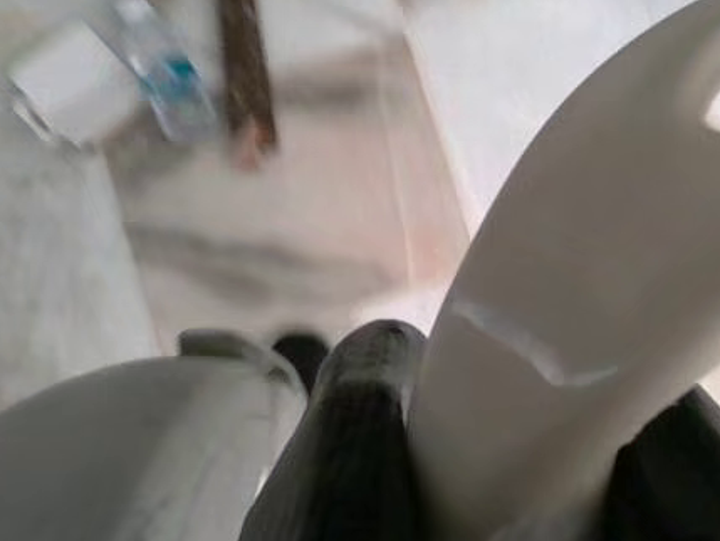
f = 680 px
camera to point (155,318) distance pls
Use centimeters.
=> 65.5 cm.
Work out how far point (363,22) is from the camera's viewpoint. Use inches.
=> 26.3 in.
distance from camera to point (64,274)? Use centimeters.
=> 65.9 cm.
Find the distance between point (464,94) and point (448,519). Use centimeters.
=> 63.6 cm.
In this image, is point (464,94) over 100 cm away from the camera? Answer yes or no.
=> No.
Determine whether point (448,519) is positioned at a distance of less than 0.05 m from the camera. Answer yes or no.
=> No.
